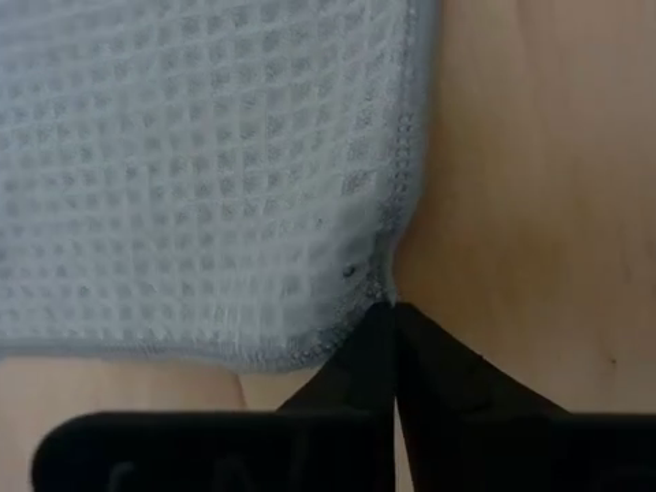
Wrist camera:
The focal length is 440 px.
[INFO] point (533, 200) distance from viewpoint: 10.4 centimetres
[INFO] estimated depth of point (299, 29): 10.8 centimetres
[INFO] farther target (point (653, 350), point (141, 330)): Point (141, 330)
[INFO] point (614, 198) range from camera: 9.9 centimetres
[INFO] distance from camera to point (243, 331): 12.2 centimetres
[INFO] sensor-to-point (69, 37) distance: 12.5 centimetres
